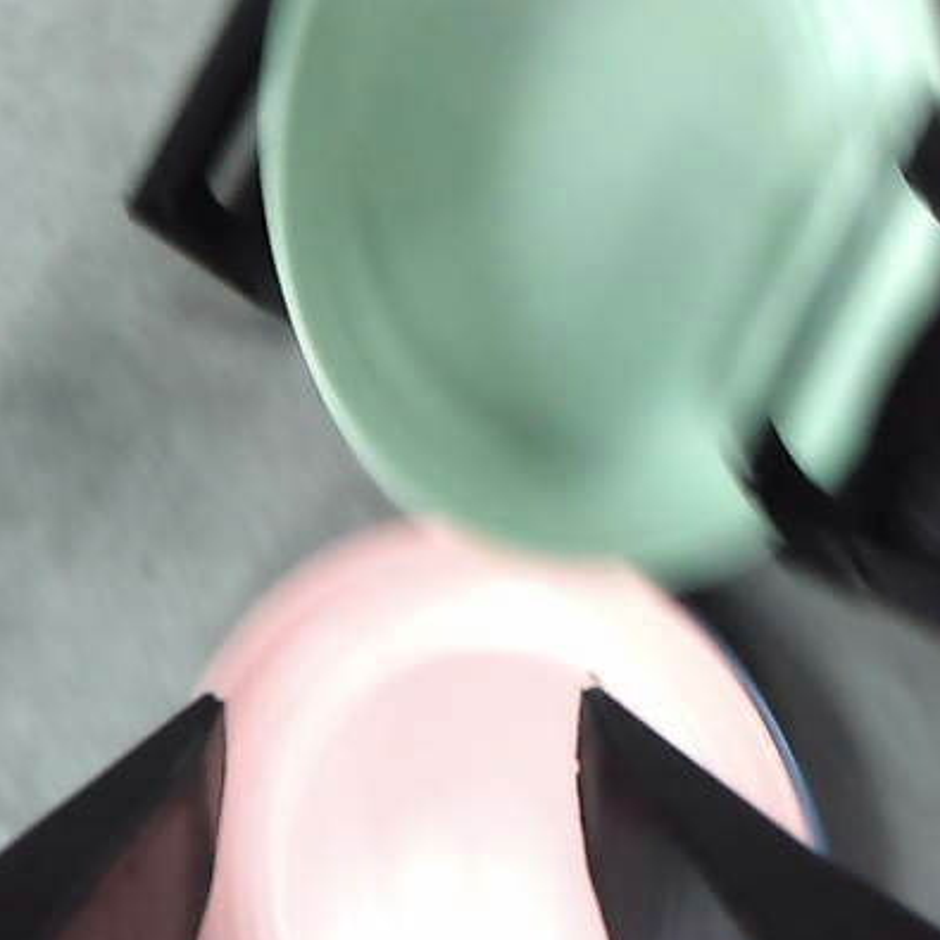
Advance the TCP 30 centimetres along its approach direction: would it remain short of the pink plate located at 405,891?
No

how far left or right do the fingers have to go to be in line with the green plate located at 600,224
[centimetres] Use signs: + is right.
5.6

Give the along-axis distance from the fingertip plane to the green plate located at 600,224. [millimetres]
194

